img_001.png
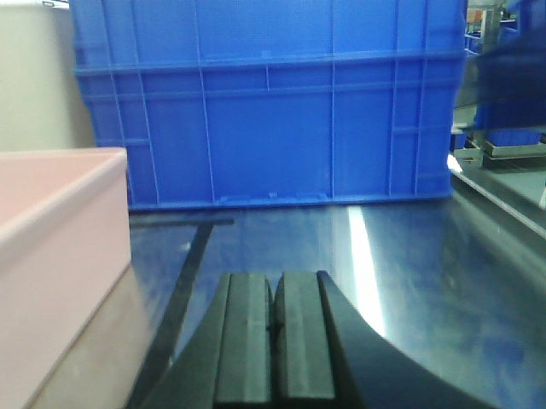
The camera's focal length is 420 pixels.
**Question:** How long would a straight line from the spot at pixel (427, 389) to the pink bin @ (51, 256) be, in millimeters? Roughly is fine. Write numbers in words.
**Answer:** Two hundred forty-four millimetres.

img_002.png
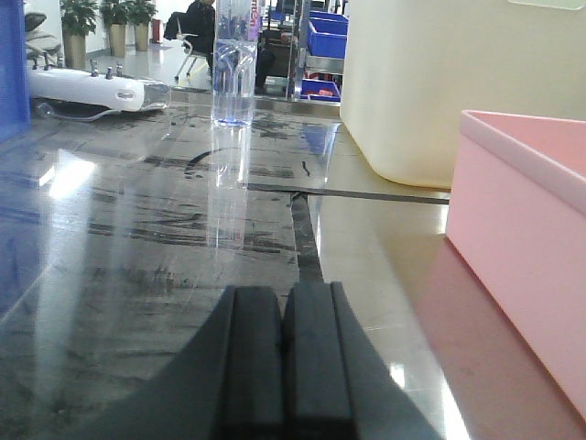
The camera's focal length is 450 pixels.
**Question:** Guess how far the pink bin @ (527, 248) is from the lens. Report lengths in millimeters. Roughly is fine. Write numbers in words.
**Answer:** Two hundred sixty millimetres.

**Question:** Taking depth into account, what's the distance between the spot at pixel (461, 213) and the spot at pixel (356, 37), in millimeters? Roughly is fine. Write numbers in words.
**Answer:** Three hundred seventy-one millimetres.

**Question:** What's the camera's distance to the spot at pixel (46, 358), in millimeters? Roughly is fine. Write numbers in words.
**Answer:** Two hundred nine millimetres.

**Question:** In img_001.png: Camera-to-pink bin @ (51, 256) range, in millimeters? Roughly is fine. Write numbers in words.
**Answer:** Two hundred fifty-one millimetres.

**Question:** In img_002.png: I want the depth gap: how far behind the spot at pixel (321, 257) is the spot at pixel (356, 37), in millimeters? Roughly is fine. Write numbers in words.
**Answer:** Three hundred five millimetres.

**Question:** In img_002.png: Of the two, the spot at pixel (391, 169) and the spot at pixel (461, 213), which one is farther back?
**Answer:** The spot at pixel (391, 169).

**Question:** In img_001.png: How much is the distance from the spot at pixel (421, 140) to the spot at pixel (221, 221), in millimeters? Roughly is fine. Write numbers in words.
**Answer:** Two hundred forty millimetres.

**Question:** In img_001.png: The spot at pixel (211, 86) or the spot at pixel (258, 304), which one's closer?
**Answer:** The spot at pixel (258, 304).

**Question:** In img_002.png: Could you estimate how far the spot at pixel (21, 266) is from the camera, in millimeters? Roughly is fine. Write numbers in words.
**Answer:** Two hundred seventy-three millimetres.

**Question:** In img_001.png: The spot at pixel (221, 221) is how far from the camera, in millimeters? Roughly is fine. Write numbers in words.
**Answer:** Four hundred sixty-nine millimetres.

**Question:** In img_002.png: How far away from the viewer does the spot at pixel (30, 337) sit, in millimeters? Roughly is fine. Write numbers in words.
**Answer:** Two hundred twenty millimetres.

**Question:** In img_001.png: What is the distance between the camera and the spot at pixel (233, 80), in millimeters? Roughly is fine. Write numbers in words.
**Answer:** Four hundred forty-six millimetres.

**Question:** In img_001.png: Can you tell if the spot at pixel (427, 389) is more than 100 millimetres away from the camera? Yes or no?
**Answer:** No.

